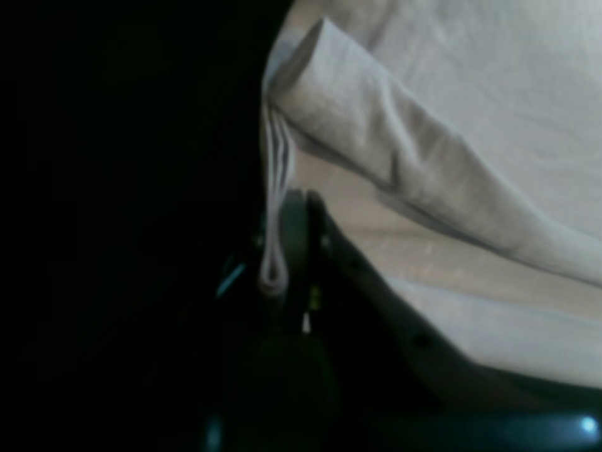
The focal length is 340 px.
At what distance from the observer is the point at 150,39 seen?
114 millimetres

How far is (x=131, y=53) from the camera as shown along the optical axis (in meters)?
0.112

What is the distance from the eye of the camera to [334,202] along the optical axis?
14.2 cm

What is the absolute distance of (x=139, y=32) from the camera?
112 mm

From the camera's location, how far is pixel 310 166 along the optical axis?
13.8 cm

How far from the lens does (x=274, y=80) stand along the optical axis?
124mm

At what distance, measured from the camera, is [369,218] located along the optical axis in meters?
0.149

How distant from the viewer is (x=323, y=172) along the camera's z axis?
140mm

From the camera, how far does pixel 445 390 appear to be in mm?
53
